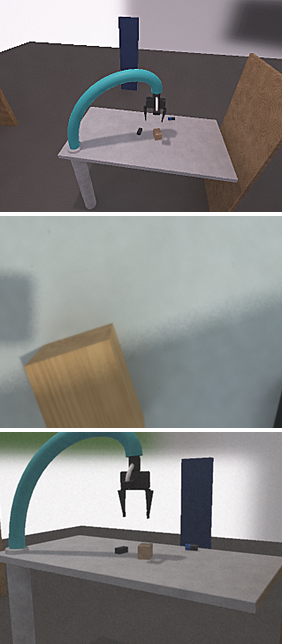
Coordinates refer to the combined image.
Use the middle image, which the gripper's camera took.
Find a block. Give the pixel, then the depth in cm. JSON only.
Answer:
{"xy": [88, 401], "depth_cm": 21.5}

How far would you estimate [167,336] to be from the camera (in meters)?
0.26

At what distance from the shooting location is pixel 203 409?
10.63 inches

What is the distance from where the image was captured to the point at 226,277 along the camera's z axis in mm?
258

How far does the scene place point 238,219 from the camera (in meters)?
0.25

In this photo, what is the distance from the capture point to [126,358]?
264 millimetres

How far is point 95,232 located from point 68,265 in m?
0.02

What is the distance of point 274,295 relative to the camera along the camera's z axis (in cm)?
26.0

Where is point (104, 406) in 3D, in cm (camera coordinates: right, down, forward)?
(-1.8, 4.2, 21.6)

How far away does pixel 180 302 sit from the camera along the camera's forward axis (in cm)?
25.9

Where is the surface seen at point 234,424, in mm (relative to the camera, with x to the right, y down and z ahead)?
(57, 63, 272)

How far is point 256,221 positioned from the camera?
0.25 meters
